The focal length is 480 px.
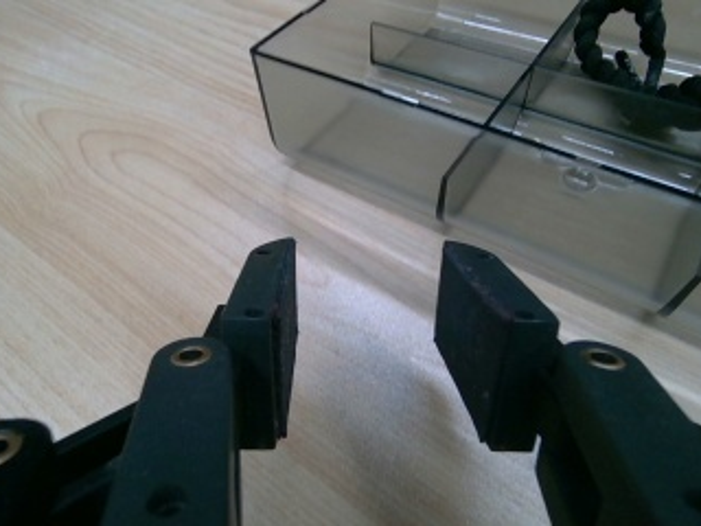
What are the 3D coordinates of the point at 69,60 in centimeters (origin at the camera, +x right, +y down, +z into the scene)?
(-13.5, -9.8, 22.2)

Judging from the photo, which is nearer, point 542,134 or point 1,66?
point 542,134

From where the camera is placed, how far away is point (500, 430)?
7.7 cm

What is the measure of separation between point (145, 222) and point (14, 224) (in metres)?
0.047

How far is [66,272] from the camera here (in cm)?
14.3

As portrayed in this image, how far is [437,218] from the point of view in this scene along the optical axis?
0.451 ft

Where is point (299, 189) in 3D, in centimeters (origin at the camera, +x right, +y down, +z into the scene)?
(-1.7, -2.5, 16.0)

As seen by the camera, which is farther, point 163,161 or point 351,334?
point 163,161

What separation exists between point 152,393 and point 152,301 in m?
0.083

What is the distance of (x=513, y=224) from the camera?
135 mm

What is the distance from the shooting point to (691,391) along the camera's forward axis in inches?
4.50

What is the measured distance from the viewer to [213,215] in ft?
0.507

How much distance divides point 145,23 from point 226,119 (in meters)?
0.103

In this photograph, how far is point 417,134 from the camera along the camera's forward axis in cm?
12.3

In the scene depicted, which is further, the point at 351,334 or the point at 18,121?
the point at 18,121

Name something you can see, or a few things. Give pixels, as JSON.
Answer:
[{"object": "cord", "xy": [634, 55]}]

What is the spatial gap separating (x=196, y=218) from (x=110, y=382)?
5.8cm

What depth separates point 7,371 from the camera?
0.407 feet
